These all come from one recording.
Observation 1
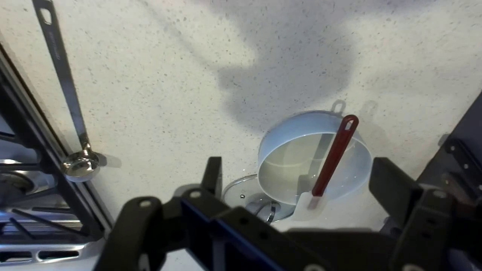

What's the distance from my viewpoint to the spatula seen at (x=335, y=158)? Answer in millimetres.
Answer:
384 mm
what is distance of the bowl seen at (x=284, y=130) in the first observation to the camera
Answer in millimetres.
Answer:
415 mm
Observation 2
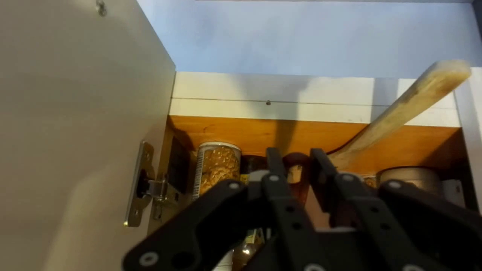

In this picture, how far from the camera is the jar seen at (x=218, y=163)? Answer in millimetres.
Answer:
318 mm
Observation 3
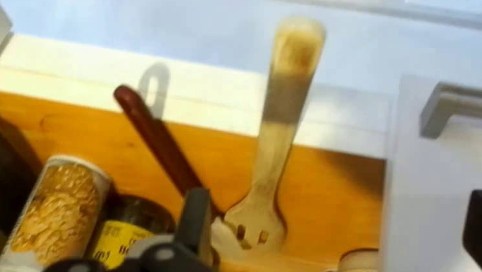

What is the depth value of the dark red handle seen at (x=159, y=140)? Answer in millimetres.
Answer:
309 mm
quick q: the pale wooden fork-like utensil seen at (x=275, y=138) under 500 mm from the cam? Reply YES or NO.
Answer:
YES
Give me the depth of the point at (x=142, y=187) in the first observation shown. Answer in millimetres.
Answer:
547 mm
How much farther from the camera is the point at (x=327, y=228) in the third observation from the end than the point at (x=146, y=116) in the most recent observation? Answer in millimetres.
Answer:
391 mm
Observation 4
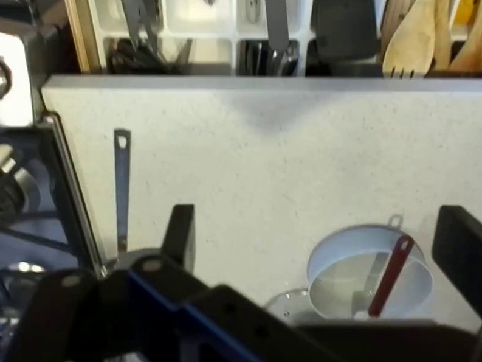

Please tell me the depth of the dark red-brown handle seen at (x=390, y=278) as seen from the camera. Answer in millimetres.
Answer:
612 mm
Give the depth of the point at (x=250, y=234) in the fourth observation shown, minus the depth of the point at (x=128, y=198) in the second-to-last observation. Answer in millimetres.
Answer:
251 mm
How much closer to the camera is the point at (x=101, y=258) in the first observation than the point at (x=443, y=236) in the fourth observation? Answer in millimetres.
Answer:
75 mm
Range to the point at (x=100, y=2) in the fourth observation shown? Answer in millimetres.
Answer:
677 mm
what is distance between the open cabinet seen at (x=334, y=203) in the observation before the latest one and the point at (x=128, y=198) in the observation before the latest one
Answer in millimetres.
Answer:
178 mm
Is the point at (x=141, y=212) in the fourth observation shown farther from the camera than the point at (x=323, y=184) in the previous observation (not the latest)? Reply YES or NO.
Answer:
YES
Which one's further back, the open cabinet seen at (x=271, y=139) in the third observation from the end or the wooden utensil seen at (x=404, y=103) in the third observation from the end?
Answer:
the open cabinet
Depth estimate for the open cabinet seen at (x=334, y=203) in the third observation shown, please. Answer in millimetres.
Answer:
351 mm
